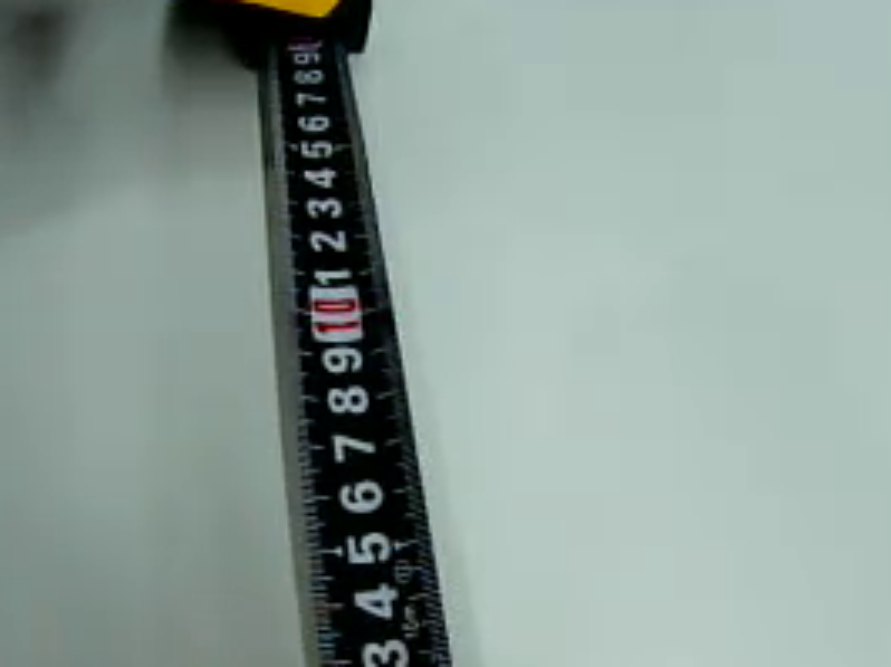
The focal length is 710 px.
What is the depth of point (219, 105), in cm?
17.9
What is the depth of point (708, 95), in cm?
17.6
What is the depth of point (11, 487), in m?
0.145
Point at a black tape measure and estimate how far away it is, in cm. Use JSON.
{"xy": [373, 588], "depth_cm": 11.7}
